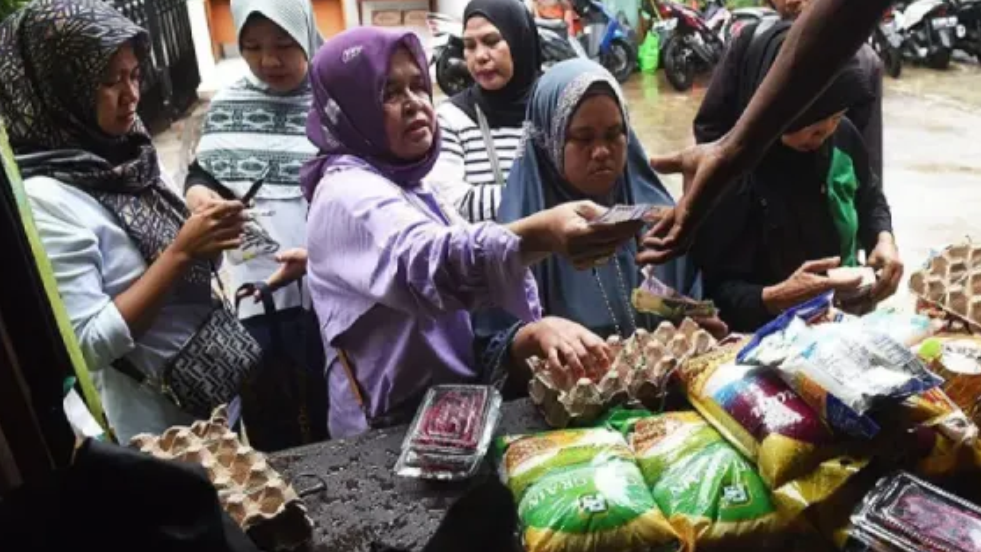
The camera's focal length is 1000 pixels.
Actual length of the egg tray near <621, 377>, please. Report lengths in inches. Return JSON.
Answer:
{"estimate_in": 10.9}
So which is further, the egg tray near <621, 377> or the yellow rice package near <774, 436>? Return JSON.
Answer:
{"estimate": "egg tray"}
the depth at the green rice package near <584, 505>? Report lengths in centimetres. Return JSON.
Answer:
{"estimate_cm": 116.9}
